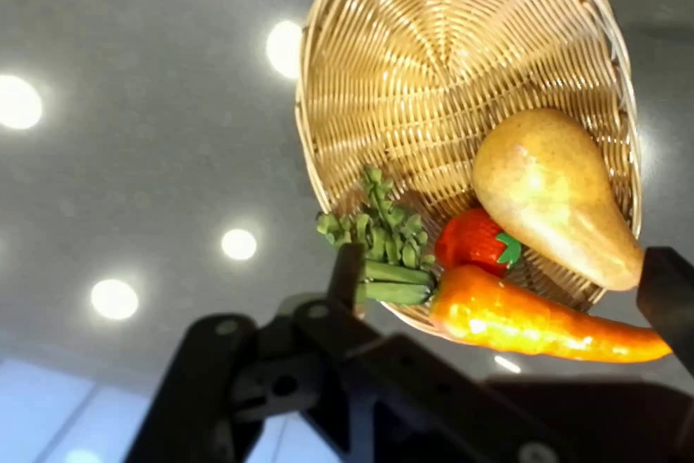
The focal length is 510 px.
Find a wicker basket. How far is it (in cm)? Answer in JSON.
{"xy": [396, 64], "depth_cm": 28.3}
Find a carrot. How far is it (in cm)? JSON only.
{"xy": [522, 315], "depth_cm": 25.6}
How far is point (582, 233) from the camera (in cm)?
24.1
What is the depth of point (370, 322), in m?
0.37
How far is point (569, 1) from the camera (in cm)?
23.2
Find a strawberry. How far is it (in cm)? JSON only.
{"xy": [469, 239], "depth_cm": 28.3}
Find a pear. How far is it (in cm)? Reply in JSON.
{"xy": [550, 190], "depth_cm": 23.5}
